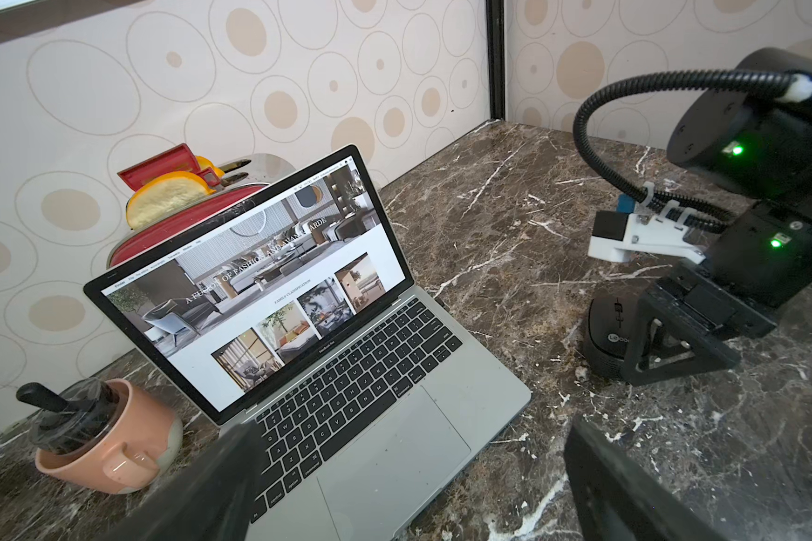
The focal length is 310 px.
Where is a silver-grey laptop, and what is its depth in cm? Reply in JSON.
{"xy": [276, 308], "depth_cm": 37.5}
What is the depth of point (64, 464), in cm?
29.7
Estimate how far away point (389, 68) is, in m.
0.652
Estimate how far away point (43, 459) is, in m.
0.294
